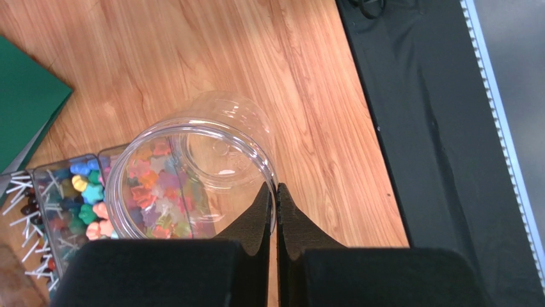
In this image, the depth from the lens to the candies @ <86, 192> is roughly 32.4 cm.
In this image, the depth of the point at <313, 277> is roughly 3.2 cm.
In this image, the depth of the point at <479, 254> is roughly 30.7 cm.
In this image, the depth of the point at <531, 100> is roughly 28.8 cm.
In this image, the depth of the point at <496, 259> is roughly 30.6 cm.
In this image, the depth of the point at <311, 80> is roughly 31.3 cm.
